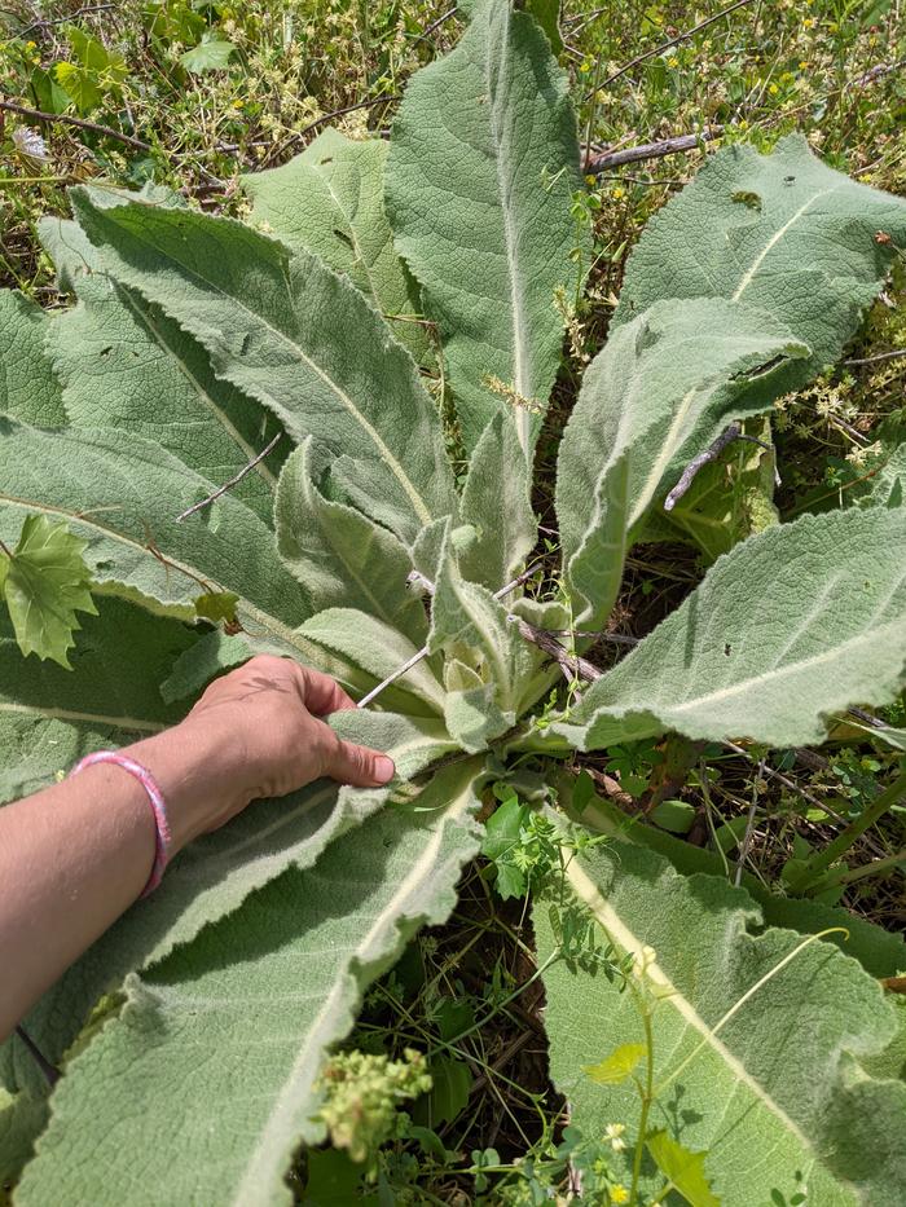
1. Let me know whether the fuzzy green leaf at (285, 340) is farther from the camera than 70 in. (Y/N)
N.
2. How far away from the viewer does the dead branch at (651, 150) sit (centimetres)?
About 102.1 cm.
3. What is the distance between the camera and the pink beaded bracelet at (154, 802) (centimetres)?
About 68.6 cm.
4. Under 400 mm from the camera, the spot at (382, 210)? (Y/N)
N.
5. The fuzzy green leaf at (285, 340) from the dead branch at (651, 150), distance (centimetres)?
About 31.6 cm.
